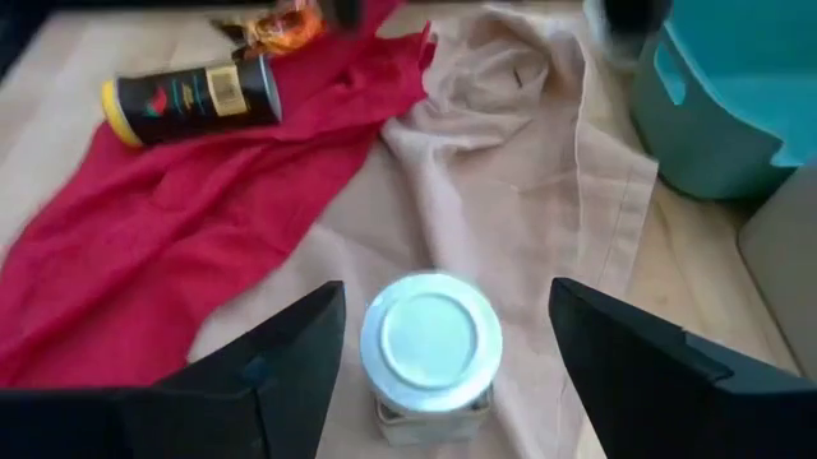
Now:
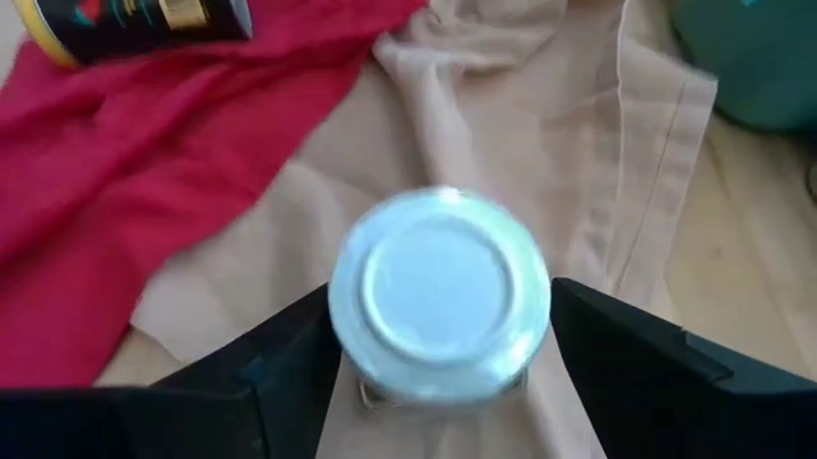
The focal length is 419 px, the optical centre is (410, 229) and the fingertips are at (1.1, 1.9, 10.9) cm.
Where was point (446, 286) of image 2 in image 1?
[437, 339]
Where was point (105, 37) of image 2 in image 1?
[167, 125]
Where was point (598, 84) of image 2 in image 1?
[561, 166]
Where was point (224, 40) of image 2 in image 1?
[260, 125]
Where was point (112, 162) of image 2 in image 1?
[171, 227]
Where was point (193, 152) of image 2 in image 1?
[236, 217]
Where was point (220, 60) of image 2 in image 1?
[257, 143]
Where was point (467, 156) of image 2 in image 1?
[459, 224]
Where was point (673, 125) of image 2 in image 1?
[624, 197]
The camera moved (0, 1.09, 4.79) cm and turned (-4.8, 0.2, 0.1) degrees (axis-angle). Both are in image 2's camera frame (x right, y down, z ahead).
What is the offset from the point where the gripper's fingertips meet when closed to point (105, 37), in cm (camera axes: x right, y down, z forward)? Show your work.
In image 1: (167, 125)
Lens distortion: small
Corrected for the turn = (167, 125) rotated by (4.8, -0.2, -0.1) degrees = (159, 87)
Disparity in x = 159 - 105 = 54 px
Pixels from centre = 159 - 410 = -251 px
Depth = (focal length * move right - pixels from centre * move ahead) / disparity = (419 * 0 - (-251) * 4.79) / 54 = (0 - (-1202.29)) / 54 = 1202.29 / 54 = 22.3 cm
Right of the camera ≈ -16.5 cm
Down from the camera ≈ -10.3 cm
From the fingertips = (right, down, depth) - fingertips = (-16.5, -10.3, 22.3) - (1.1, 1.9, 10.9) = (-17.6, -12.2, 11.4) cm
Is that point where the fingertips would close? no
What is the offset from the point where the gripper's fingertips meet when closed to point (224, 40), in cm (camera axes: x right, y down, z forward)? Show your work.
In image 1: (260, 125)
Lens distortion: small
Corrected for the turn = (260, 125) rotated by (4.8, -0.2, -0.1) degrees = (254, 87)
Disparity in y = 87 - 40 = 47 px
Pixels from centre = 87 - 229 = -142 px
Depth = (focal length * move down - pixels from centre * move ahead) / disparity = (419 * 1.09 - (-142) * 4.79) / 47 = (456.71 - (-680.18)) / 47 = 1136.89 / 47 = 24.2 cm
Right of the camera ≈ -11.0 cm
Down from the camera ≈ -11.1 cm
From the fingertips = (right, down, depth) - fingertips = (-11.0, -11.1, 24.2) - (1.1, 1.9, 10.9) = (-12.1, -13.0, 13.3) cm
Is that point where the fingertips would close? no
